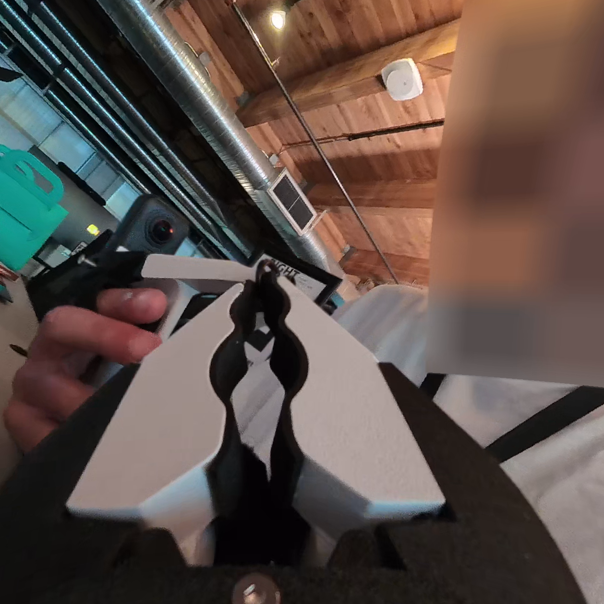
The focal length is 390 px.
<question>I'd like the distance from the camera to the spot at pixel 186,92. Tell me briefly.</question>
<answer>Depth: 352.9 centimeters.</answer>
<question>For this image, is the spot at pixel 322,184 less than 770 centimeters away from the camera? (yes/no)</question>
<answer>yes</answer>
<question>Judging from the image, how far is the spot at pixel 239,550 from the spot at pixel 322,56? Tell me briefly.</question>
<answer>Close to 403.9 centimeters.</answer>
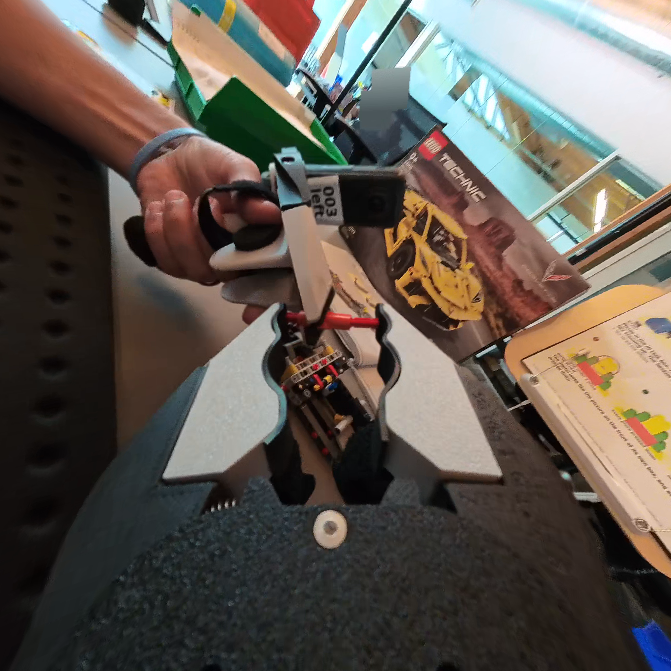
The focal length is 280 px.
<question>I'd like the distance from the camera to the spot at pixel 643,179. Tell me briefly.</question>
<answer>Depth: 290.9 centimeters.</answer>
<question>For this image, is the spot at pixel 454,212 less than 30 centimeters away from the camera? (yes/no)</question>
<answer>no</answer>
<question>Judging from the image, how far is the spot at pixel 643,179 from the spot at pixel 366,45? Tell me briefly.</question>
<answer>Close to 439.9 centimeters.</answer>
